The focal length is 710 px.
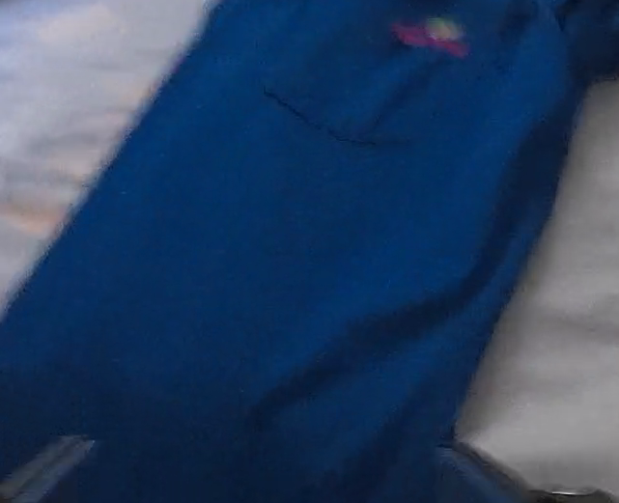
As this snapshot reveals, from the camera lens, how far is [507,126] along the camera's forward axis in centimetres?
34.5

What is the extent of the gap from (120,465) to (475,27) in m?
0.328

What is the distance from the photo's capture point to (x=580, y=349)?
254mm

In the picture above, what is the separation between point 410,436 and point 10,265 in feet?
0.794

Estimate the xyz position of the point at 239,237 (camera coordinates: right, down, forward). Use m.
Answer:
(-0.032, -0.007, 0.331)

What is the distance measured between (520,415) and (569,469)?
2.8 cm

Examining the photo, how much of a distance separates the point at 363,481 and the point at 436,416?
3.4 cm

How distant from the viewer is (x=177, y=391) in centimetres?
27.2

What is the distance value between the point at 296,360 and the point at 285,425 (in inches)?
1.08

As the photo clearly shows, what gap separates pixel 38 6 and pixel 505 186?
632 millimetres

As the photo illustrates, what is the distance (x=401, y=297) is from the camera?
0.284 meters

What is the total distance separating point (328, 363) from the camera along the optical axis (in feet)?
0.882

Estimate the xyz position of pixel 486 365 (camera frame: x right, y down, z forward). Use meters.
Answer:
(0.065, 0.041, 0.259)

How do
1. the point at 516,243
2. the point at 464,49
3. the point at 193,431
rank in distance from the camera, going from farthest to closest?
the point at 464,49 → the point at 516,243 → the point at 193,431

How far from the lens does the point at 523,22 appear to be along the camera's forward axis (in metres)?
0.416

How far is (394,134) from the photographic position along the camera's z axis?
0.367 meters

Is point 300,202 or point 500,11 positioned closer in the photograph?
point 300,202

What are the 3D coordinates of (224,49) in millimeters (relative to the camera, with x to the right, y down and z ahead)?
(-52, -126, 443)

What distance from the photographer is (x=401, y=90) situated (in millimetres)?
392

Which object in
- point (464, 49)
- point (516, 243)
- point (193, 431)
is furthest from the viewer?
point (464, 49)

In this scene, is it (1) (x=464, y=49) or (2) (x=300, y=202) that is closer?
(2) (x=300, y=202)

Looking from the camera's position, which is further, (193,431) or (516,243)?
(516,243)

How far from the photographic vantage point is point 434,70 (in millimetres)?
403
